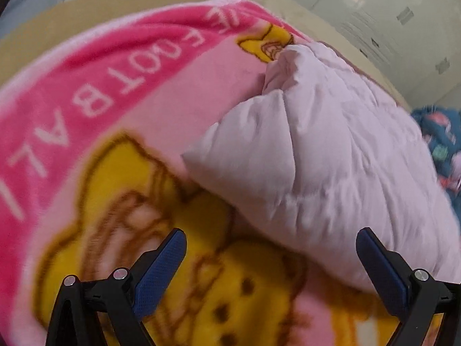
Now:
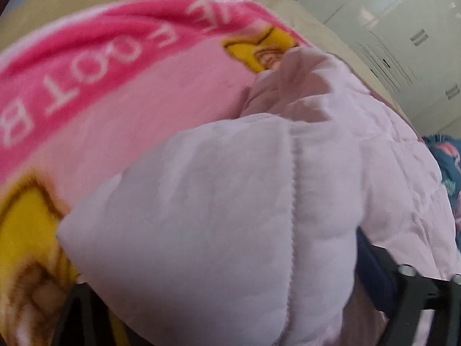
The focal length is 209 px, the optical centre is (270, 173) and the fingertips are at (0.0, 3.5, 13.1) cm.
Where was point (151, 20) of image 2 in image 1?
[180, 26]
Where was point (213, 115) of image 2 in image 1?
[243, 94]
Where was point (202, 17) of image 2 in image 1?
[218, 21]
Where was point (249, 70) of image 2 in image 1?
[260, 61]
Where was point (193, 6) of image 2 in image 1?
[210, 14]
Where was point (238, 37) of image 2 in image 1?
[247, 35]
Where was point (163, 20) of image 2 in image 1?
[188, 25]
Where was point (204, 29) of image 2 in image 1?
[220, 31]
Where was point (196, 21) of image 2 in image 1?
[214, 24]
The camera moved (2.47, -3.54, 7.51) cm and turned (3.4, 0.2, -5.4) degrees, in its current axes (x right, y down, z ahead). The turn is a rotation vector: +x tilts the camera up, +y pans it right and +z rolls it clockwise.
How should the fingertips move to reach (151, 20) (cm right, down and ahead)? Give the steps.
Match in image 1: (180, 26)
Lens distortion: too large to triangulate
Estimated depth ≈ 15.5 cm
Right of the camera ≈ -13.1 cm
Down from the camera ≈ -16.9 cm
From the fingertips = (right, down, depth) − fingertips = (-13.1, -16.9, 15.5) − (0.0, 3.5, 13.1) = (-13.1, -20.4, 2.4) cm
If I closed now, would that point be between the fingertips? no
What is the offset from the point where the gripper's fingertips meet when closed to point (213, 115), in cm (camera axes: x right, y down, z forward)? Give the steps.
Match in image 1: (243, 94)
Lens distortion: small
With the camera's turn undone = (243, 94) rotated by (-3.4, -0.2, 5.4) degrees = (250, 106)
Disparity in x = 250 − 213 = 37 px
Pixels from centre = 250 − 270 = -20 px
Depth = (focal length × move right − pixels from centre × move ahead) / disparity = (209 × 2.47 − (-20) × 7.51) / 37 = (516.23 − (-150.2)) / 37 = 666.43 / 37 = 18.0 cm
Right of the camera ≈ -5.1 cm
Down from the camera ≈ -5.2 cm
From the fingertips = (right, down, depth) − fingertips = (-5.1, -5.2, 18.0) − (0.0, 3.5, 13.1) = (-5.1, -8.7, 4.9) cm
If I closed now, would that point be between the fingertips? no
